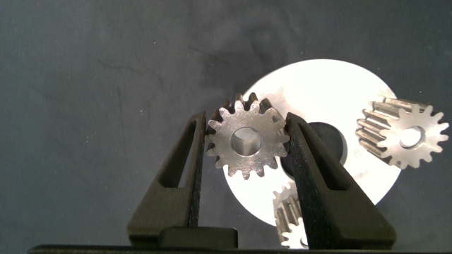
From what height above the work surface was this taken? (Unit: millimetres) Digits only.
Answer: 169
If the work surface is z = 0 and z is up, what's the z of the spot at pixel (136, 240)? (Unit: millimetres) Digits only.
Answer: 115
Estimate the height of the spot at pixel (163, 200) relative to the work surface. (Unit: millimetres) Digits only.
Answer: 106
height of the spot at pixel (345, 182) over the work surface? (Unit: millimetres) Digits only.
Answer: 97
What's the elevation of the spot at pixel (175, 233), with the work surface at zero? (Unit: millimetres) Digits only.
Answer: 118
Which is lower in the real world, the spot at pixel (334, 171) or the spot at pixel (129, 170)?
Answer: spot at pixel (129, 170)
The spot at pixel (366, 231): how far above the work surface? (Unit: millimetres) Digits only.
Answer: 115
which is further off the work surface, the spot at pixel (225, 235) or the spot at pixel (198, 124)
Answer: spot at pixel (225, 235)
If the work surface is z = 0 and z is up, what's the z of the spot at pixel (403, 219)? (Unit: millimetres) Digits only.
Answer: 0
